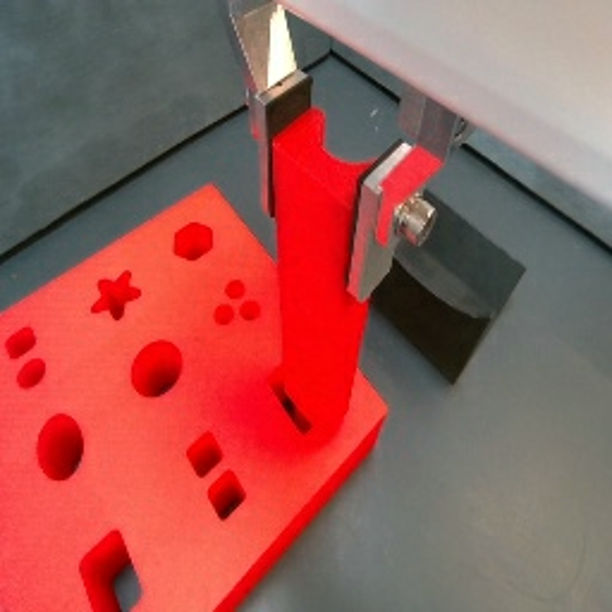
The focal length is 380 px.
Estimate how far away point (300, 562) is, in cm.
25.4
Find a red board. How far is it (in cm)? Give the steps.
Position in the image: (144, 424)
Edge pixels: (28, 297), (253, 583)
Size in the image = √((253 − 28)² + (583 − 297)²) = 364 px
Physical size ≈ 23.2 cm
Depth = focal length × physical size / size in the image = 380 × 23.2 / 364 = 24.2 cm
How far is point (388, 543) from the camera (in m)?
0.26
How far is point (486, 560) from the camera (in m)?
0.26
